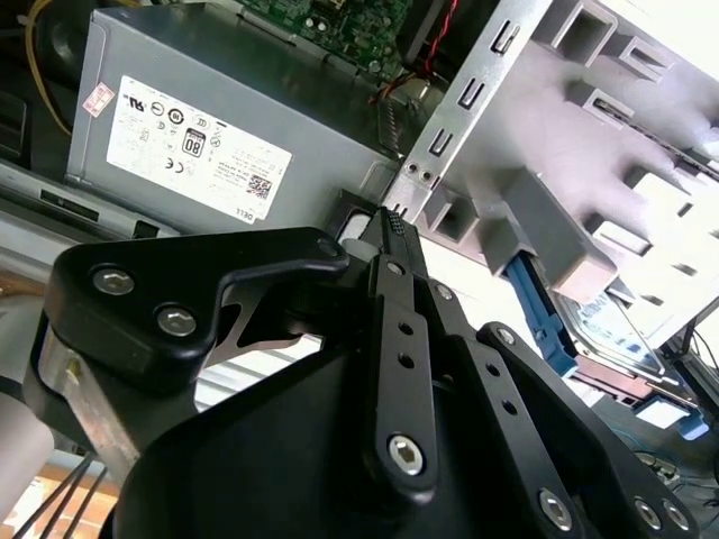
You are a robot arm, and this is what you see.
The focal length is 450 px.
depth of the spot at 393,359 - 3.3 inches
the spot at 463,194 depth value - 14.5 inches
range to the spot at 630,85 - 12.5 inches
